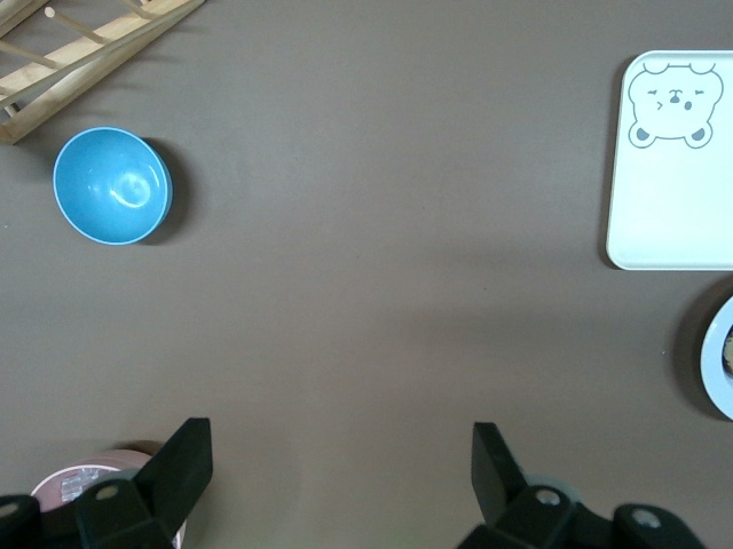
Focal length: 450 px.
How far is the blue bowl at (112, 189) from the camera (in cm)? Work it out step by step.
Actual size ≈ 13.5 cm
Edges: (71, 225), (150, 146)
Apparent size = √((150 − 71)² + (225 − 146)²) = 112 px
Distance = focal length × actual size ÷ apparent size = 450 × 13.5 ÷ 112 = 54.2 cm
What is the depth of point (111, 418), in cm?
61.8
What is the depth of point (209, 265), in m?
0.581
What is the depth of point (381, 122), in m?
0.550
